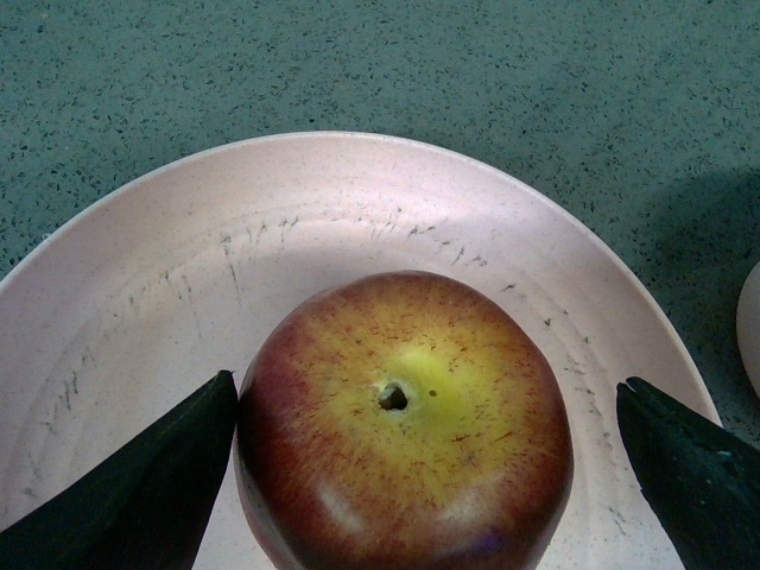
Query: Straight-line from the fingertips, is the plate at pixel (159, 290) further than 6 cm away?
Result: Yes
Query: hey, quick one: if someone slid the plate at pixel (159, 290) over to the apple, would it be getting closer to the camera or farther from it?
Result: Closer
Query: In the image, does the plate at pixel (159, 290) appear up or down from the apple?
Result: Up
